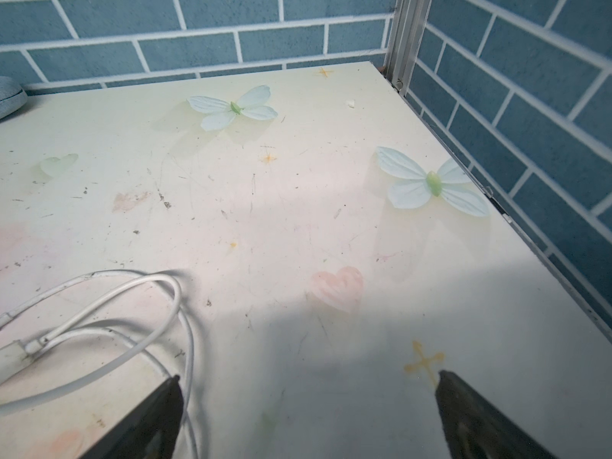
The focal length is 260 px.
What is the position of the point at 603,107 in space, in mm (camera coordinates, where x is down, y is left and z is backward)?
(-84, -221, -196)

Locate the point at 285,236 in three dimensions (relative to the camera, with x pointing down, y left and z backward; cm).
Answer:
(0.6, 1.6, -20.8)

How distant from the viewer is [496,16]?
273mm

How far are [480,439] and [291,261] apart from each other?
0.140 meters

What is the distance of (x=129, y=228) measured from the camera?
0.690 ft

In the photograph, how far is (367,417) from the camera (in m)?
0.135

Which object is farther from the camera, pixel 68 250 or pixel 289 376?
pixel 68 250

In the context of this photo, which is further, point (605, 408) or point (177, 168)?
point (177, 168)

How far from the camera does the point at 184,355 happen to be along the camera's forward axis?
5.99 inches

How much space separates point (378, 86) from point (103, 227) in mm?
362

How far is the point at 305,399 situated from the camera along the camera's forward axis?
5.49 inches

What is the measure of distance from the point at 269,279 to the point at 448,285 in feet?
0.416

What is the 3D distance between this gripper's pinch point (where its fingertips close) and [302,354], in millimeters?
62

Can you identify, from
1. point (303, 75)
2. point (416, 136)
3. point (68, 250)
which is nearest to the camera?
point (68, 250)

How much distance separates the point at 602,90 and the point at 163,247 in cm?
34.8

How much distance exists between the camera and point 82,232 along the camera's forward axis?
0.208 metres

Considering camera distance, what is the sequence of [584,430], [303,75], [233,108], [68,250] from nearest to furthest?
[584,430] → [68,250] → [233,108] → [303,75]

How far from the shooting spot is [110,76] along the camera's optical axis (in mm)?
351

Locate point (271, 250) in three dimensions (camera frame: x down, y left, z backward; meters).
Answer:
(0.016, 0.027, -0.198)

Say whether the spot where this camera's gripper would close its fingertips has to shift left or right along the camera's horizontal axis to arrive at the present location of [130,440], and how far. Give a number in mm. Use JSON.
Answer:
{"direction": "left", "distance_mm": 46}

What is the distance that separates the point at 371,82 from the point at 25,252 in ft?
1.358

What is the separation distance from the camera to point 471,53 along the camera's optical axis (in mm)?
307

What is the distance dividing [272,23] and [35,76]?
0.314 metres

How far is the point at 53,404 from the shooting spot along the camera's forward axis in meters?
0.137

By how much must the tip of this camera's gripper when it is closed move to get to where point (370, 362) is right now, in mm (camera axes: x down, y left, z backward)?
(20, -39, -58)

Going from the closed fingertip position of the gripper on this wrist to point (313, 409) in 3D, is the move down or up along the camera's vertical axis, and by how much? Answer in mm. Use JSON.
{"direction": "down", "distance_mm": 37}

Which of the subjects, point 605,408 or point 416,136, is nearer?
point 605,408
